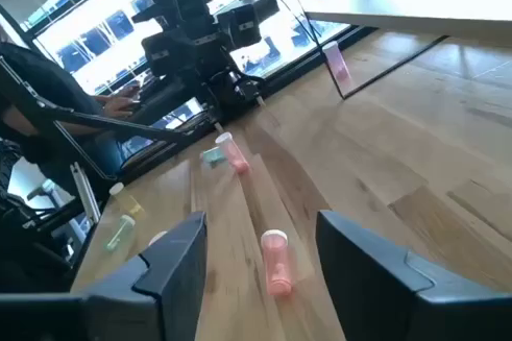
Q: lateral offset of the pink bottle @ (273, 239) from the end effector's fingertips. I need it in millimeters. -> Right 27 millimeters.
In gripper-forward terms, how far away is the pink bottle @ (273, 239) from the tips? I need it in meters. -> About 0.194 meters.
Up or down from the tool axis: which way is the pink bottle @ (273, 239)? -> Down.
